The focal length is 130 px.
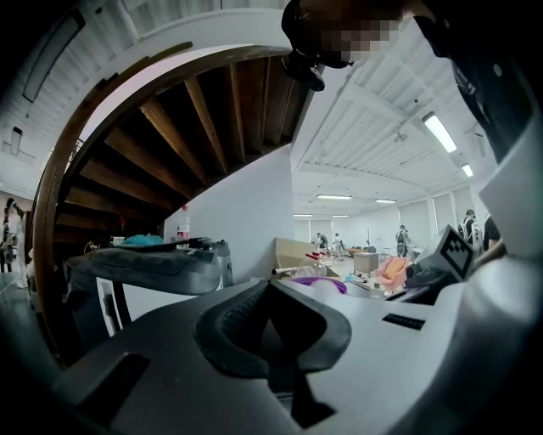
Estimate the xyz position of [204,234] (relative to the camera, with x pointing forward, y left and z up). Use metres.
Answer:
(1.516, 0.812, -0.225)

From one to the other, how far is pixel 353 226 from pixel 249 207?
5.014 meters

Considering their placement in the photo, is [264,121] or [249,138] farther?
[249,138]

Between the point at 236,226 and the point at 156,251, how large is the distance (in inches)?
47.12

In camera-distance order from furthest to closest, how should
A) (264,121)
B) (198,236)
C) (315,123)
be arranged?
(198,236) > (315,123) > (264,121)

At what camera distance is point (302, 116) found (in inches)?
48.29

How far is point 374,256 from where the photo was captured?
3.428 metres

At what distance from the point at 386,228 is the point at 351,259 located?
2.047 meters

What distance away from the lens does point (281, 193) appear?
5.720ft

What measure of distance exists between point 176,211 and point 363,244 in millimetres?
6371

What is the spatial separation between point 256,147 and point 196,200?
1042 millimetres

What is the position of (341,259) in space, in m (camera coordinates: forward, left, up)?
(4.986, -3.197, -1.849)

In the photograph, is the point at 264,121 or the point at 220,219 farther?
the point at 220,219

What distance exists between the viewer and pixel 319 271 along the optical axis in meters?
0.957

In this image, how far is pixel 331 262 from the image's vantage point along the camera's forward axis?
16.121 feet

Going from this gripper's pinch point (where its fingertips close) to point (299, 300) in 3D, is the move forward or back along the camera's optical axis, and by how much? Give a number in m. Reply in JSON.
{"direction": "back", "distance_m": 0.037}

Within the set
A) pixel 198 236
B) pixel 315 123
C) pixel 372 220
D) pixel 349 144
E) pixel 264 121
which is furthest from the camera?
pixel 372 220

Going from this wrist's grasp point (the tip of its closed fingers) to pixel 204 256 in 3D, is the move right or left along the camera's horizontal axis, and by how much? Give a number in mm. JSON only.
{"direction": "left", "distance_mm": 252}

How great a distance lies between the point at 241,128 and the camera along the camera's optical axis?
3.546 ft

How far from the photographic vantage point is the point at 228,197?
5.288 feet

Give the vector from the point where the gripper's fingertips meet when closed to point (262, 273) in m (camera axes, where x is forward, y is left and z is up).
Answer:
(1.426, 0.078, -0.665)

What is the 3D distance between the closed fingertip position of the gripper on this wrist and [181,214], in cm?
68.0

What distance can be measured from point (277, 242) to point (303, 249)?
14.01 inches

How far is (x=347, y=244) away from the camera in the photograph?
190.10 inches

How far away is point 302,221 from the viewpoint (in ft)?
16.378

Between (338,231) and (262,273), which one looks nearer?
(262,273)

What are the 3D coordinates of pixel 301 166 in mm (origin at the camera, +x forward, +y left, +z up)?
(2542, -704, 1059)
